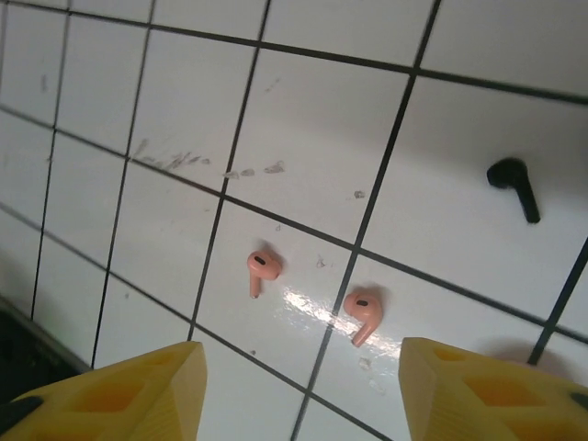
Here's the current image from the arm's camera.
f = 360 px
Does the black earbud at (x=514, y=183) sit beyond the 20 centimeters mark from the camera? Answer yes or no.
No.
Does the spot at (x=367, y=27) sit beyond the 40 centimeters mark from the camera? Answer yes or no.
No.
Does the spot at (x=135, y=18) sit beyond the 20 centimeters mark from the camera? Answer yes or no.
Yes.
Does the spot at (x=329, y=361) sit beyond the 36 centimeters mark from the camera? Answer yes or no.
No.
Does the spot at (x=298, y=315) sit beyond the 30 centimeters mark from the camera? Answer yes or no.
No.
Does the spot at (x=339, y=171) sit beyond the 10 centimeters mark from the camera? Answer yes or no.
Yes.
